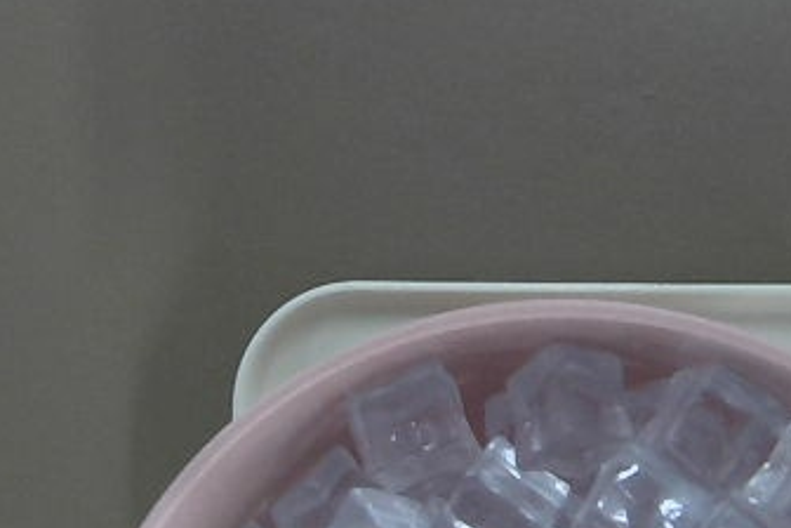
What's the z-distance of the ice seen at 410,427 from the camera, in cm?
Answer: 24.9 centimetres
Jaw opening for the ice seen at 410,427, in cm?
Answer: 2.6 centimetres
